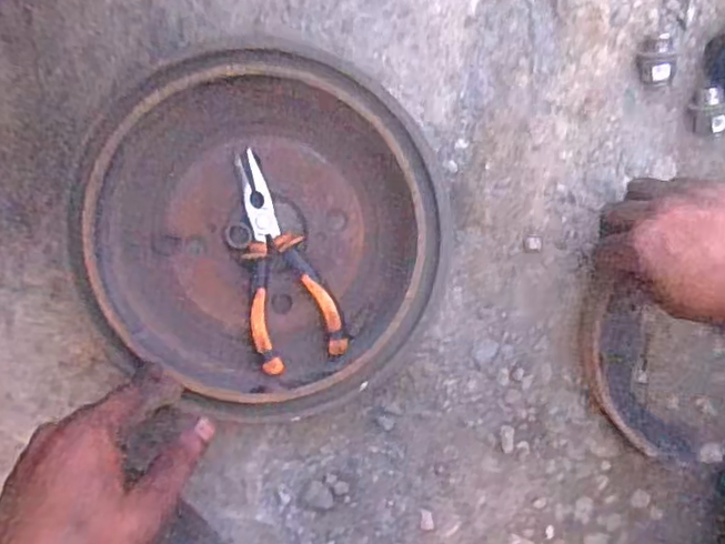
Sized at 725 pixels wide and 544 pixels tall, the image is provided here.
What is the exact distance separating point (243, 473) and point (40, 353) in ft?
0.538

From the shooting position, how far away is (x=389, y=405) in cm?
50.9

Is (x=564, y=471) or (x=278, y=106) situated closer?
(x=278, y=106)

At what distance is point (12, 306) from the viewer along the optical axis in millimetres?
483

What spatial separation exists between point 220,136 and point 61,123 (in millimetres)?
111

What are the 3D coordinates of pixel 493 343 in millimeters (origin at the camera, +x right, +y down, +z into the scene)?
(99, 54, 510)

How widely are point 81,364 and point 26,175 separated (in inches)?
5.37

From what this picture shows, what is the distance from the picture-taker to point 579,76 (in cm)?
49.3

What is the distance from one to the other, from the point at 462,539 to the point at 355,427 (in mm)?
120

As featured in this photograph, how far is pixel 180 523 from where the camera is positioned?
457mm

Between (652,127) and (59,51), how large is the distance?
0.430 meters

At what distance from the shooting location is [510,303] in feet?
1.670

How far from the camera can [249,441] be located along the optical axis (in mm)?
492

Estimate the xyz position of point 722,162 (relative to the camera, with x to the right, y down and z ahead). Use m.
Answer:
(0.276, -0.084, 0.507)

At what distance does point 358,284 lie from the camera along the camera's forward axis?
483 millimetres

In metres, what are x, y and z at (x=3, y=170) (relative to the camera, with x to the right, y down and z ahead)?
(-0.247, -0.070, 0.484)

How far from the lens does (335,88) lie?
0.428 meters

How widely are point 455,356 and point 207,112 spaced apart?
248 mm

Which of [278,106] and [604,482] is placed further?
[604,482]

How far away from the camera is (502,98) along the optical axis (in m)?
0.491
